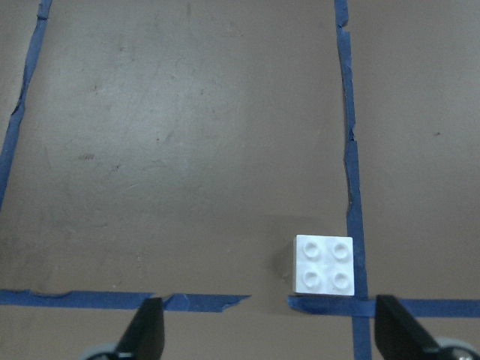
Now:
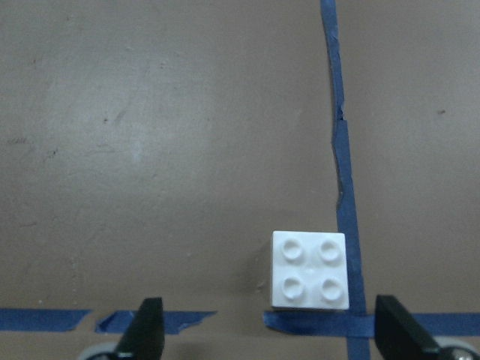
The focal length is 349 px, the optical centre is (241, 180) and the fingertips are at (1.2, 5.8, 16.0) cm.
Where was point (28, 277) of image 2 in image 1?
[104, 267]
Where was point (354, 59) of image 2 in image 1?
[364, 87]
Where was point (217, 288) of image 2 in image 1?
[251, 277]
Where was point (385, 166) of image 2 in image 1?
[388, 180]
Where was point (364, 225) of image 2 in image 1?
[369, 229]
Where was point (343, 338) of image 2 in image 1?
[349, 317]
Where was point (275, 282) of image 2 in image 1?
[298, 274]
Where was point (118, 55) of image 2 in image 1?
[165, 83]
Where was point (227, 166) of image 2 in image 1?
[258, 179]
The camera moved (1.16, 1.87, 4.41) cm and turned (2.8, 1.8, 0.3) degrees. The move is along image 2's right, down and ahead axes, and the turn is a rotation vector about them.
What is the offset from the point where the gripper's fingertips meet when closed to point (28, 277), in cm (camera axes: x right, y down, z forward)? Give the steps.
In image 1: (104, 267)
Lens distortion: small
Without the rotation = (104, 267) rotated by (-2.8, -1.8, -0.3) degrees = (90, 287)
Parallax in x = 90 - 28 = 62 px
Pixels from centre = 90 - 241 = -151 px
Depth = (focal length * move right - pixels from centre * move ahead) / parallax = (349 * 1.16 - (-151) * 4.41) / 62 = (404.84 - (-665.91)) / 62 = 1070.75 / 62 = 17.3 cm
Right of the camera = (x - centre x) * depth / focal length = (28 - 241) * 17.3 / 349 = -10.6 cm
Down from the camera = (y - centre y) * depth / focal length = (277 - 180) * 17.3 / 349 = 4.8 cm
Offset = (right, down, depth) - fingertips = (-10.6, 4.8, 17.3) - (1.2, 5.8, 16.0) = (-11.8, -1.0, 1.3) cm
Between the fingers? no
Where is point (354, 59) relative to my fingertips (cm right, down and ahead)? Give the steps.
In image 1: (364, 87)
Lens distortion: small
Without the rotation = (364, 87) rotated by (-2.8, -1.8, -0.3) degrees = (350, 105)
Parallax in y = 105 - 59 = 46 px
Pixels from centre = 105 - 180 = -75 px
Depth = (focal length * move down - pixels from centre * move ahead) / parallax = (349 * 1.87 - (-75) * 4.41) / 46 = (652.63 - (-330.75)) / 46 = 983.38 / 46 = 21.4 cm
Right of the camera = (x - centre x) * depth / focal length = (354 - 241) * 21.4 / 349 = 6.9 cm
Down from the camera = (y - centre y) * depth / focal length = (59 - 180) * 21.4 / 349 = -7.4 cm
Offset = (right, down, depth) - fingertips = (6.9, -7.4, 21.4) - (1.2, 5.8, 16.0) = (5.7, -13.2, 5.4) cm
Between the fingers? no
